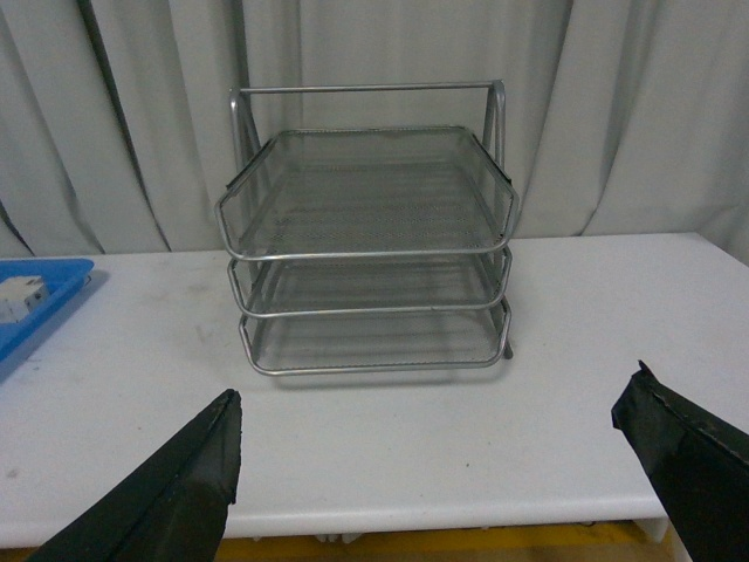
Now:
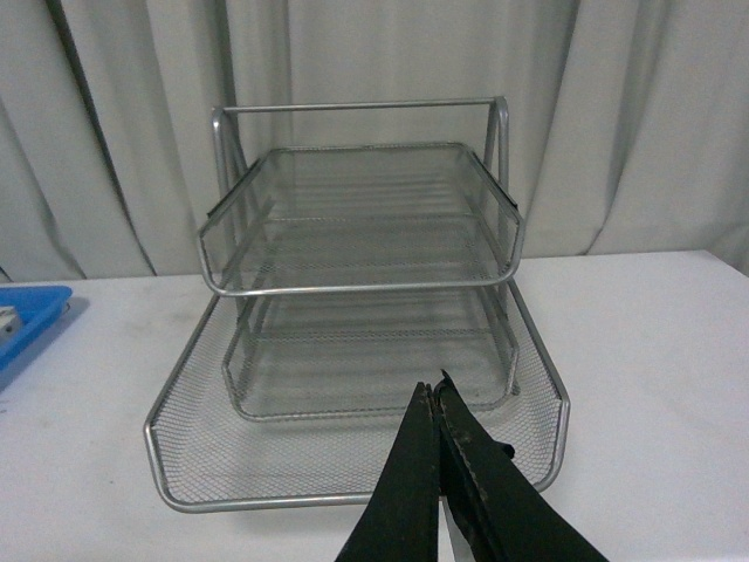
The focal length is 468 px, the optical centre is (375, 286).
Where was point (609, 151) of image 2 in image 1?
[603, 135]
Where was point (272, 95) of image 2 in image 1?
[283, 79]
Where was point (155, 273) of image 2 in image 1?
[169, 249]
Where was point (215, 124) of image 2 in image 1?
[233, 104]
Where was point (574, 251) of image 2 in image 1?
[569, 231]
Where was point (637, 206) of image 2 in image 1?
[629, 188]
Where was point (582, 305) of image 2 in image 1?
[574, 280]
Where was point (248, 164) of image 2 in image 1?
[261, 143]
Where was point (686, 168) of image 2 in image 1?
[676, 151]
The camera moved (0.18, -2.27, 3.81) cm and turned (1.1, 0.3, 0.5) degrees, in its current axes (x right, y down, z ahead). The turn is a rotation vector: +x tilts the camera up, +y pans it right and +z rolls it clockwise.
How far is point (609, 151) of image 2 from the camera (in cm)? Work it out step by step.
Same point in image 1: (603, 135)
Lens distortion: small
Without the rotation = (603, 135) rotated by (-1.1, -0.3, -0.5) degrees = (597, 143)
Disparity in x = 597 - 609 = -12 px
Pixels from centre = 597 - 375 = 222 px
Depth = (focal length * move right - pixels from centre * move ahead) / disparity = (468 * 0.18 - 222 * 3.81) / (-12) = (84.24 - 845.82) / (-12) = -761.58 / (-12) = 63.5 cm
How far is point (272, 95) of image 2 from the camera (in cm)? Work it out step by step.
Same point in image 1: (283, 79)
Lens distortion: small
Without the rotation = (283, 79) rotated by (-1.1, -0.3, -0.5) degrees = (279, 90)
Disparity in x = 279 - 272 = 7 px, too small to triangulate
Depth ~ 57.6 cm
